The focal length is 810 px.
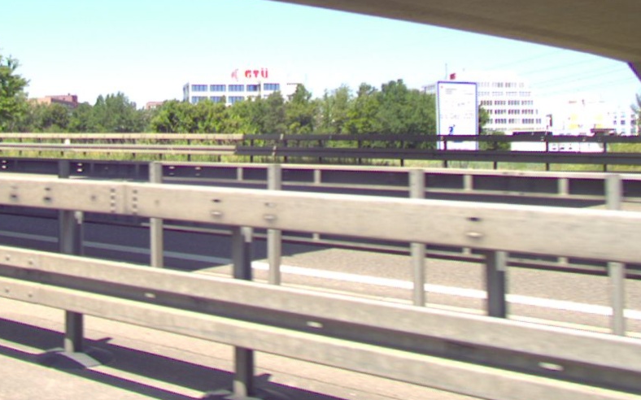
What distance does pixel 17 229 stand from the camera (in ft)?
38.6

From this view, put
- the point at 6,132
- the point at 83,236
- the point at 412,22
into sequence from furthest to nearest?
the point at 6,132 > the point at 412,22 > the point at 83,236

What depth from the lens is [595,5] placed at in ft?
89.4

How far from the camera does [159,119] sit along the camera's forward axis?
31.8 meters

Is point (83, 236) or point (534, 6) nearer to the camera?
point (83, 236)

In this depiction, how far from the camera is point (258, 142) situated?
31.6m

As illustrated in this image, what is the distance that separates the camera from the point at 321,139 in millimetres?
25897

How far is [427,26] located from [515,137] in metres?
8.28

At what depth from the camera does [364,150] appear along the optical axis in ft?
81.8

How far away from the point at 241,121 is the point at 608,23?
13513mm

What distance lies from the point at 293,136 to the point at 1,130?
2018cm

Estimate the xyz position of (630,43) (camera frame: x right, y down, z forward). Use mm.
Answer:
(12522, -6436, 36696)

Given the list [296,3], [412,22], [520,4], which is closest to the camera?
[296,3]

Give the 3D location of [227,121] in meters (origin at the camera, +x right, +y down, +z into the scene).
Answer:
(-3.73, -3.03, 32.44)

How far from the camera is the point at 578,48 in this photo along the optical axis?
37.8m

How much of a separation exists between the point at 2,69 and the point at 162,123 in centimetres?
1461

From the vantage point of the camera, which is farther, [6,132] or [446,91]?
[446,91]

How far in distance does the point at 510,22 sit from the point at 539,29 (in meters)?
2.41

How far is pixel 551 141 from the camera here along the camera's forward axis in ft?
74.4

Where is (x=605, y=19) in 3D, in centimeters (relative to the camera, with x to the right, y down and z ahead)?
(962, -613, 3035)

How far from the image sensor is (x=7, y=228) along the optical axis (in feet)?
39.3

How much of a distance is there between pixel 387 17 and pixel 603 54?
15.4 meters

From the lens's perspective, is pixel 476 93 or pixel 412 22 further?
pixel 476 93
